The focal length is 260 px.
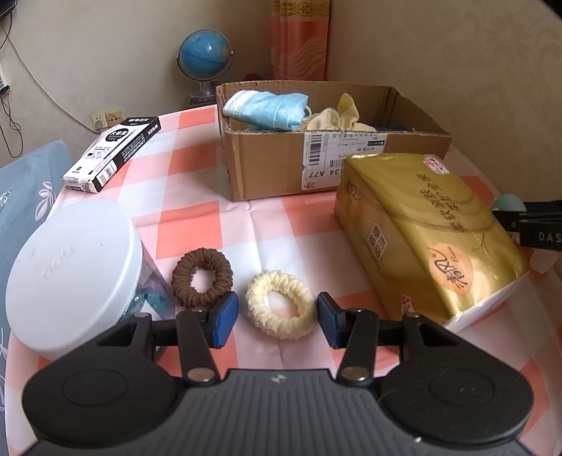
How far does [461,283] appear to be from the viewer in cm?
10.6

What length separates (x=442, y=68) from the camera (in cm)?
30.1

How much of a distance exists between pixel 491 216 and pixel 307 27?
0.75 m

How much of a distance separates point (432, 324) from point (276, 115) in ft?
0.52

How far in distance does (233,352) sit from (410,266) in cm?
11.2

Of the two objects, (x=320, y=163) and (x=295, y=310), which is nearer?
(x=295, y=310)

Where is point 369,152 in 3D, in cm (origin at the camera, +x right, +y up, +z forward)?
(7.8, 7.2, 20.8)

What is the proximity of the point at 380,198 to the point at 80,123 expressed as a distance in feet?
4.58

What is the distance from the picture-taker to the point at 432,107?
0.36 metres

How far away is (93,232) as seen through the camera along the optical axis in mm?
115

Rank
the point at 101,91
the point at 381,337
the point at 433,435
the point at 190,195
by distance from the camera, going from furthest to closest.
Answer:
the point at 101,91 > the point at 190,195 > the point at 381,337 > the point at 433,435

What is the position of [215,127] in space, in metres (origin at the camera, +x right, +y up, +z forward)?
(-0.085, 0.147, 0.327)

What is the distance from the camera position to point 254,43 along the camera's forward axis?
0.92 m

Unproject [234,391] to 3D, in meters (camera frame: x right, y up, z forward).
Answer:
(-0.010, -0.037, 0.054)

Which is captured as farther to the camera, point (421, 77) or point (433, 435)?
point (421, 77)

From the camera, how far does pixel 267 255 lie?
0.629 ft

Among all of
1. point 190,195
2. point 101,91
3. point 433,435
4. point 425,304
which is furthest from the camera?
point 101,91

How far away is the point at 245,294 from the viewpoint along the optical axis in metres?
0.17

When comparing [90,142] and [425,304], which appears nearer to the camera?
[425,304]

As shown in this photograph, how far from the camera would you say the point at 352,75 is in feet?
1.93

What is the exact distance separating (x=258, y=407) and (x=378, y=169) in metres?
0.16

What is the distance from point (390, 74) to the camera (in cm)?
44.2
